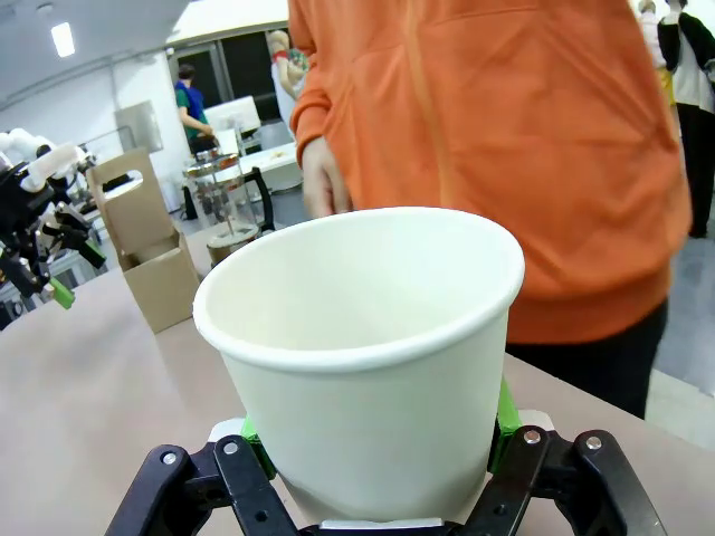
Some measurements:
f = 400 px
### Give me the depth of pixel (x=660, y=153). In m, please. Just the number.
0.247

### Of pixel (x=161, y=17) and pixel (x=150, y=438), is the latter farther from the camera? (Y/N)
N

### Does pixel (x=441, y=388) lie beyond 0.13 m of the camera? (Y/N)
N

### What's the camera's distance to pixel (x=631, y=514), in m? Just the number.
0.062

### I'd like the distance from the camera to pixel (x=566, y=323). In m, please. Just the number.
0.336

